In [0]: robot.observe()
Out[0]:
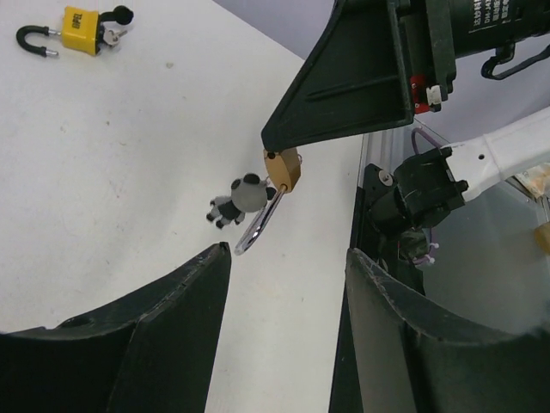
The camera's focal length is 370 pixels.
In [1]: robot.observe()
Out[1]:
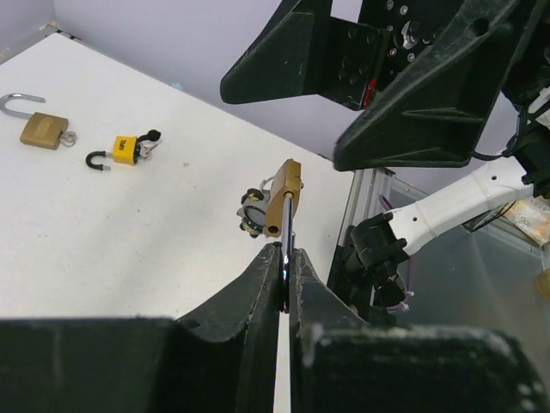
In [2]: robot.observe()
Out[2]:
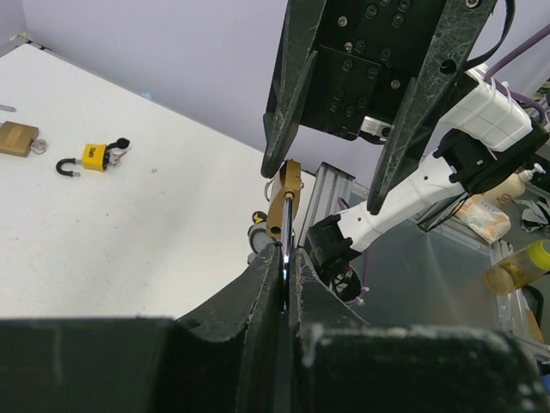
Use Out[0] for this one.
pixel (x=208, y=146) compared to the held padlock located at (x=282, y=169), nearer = held padlock located at (x=282, y=169)
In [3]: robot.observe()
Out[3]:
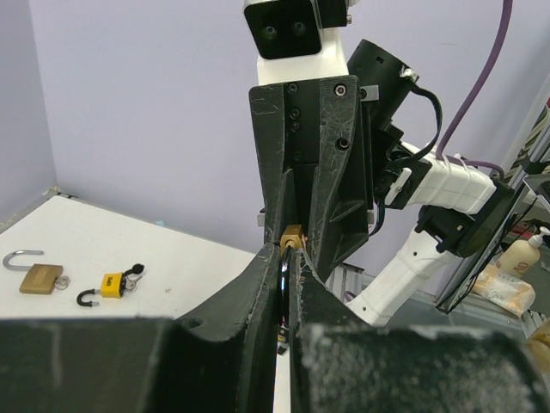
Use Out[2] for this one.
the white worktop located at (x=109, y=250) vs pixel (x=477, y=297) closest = white worktop located at (x=109, y=250)
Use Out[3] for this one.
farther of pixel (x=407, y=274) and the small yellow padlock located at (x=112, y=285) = small yellow padlock located at (x=112, y=285)
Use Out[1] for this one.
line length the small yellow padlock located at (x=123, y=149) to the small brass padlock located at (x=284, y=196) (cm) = 56.0
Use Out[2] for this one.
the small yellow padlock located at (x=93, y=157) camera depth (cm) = 68.8
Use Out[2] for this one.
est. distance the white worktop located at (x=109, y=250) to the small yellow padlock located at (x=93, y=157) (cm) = 18.2
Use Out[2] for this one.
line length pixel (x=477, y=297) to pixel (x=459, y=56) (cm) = 81.3
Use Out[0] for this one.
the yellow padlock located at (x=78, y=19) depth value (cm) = 44.0
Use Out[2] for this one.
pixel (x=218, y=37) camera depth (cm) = 76.2
